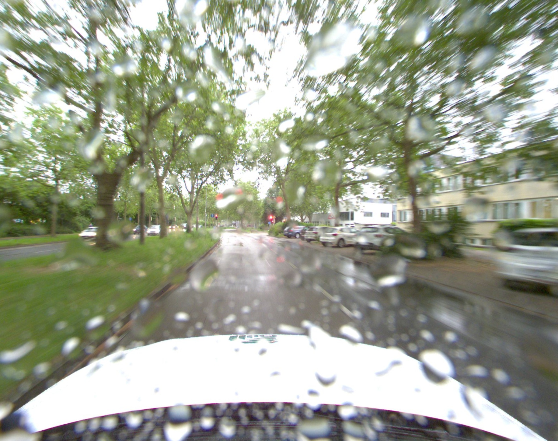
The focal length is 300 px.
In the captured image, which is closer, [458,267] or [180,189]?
[458,267]

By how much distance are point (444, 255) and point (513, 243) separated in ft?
21.7

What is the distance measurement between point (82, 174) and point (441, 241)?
40.3 metres

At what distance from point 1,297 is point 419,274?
989 cm

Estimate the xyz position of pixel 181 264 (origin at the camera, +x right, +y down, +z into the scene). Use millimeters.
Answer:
(-3172, 1381, 9172)

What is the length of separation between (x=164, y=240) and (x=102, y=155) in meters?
7.33

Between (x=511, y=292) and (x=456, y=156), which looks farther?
(x=456, y=156)

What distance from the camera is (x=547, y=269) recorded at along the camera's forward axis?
6745 millimetres

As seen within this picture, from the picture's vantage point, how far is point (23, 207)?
108ft

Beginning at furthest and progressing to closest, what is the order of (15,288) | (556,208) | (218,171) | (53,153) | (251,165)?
(218,171) → (251,165) → (556,208) → (53,153) → (15,288)

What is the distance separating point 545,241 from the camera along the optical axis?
6907mm

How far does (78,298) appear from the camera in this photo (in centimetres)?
425

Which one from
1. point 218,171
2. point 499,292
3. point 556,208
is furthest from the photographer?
point 218,171

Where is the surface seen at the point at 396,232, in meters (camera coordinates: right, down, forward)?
(4.88, 0.53, 13.07)

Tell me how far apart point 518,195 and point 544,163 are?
1167cm

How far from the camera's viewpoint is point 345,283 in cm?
752

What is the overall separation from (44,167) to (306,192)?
28805 millimetres

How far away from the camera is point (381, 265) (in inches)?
449

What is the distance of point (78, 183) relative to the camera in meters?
30.8

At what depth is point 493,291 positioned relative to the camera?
282 inches

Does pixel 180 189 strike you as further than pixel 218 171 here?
Yes

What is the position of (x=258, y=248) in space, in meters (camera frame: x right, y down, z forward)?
(-1.39, 1.73, 18.43)

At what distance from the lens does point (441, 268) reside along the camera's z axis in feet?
35.1
